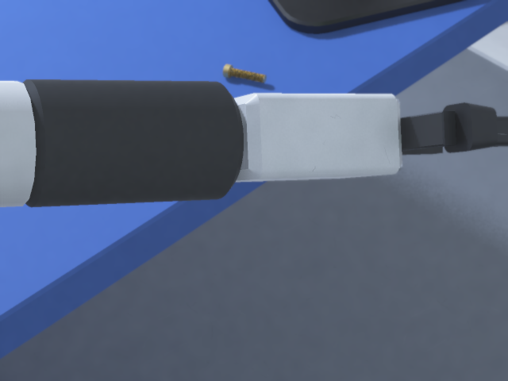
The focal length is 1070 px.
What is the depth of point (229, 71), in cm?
73.5
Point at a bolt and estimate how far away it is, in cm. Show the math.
Position in the image: (243, 74)
Edge pixels: (223, 70), (266, 78)
Size in the image = √((266 - 223)² + (78 - 70)²) = 44 px
Real size ≈ 3.0 cm
Distance from the camera = focal length · real size / size in the image = 1070 · 3.0 / 44 = 73.0 cm
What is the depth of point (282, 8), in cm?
78.8
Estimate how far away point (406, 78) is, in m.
0.765
